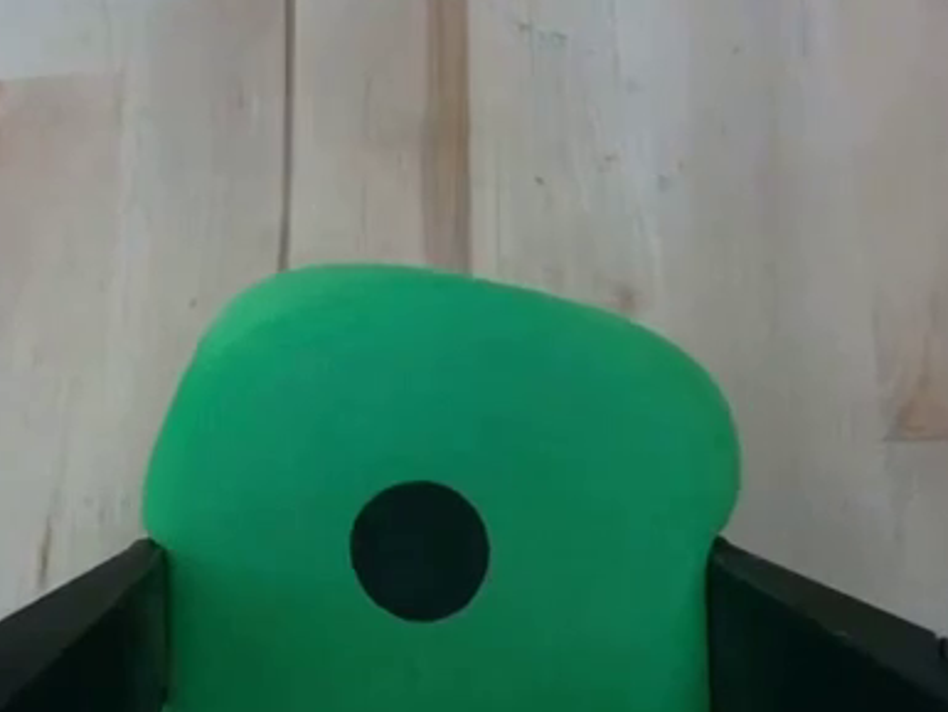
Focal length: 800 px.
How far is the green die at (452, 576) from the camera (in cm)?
9.9
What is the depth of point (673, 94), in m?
0.187
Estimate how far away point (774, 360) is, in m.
0.174
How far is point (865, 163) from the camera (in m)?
0.179
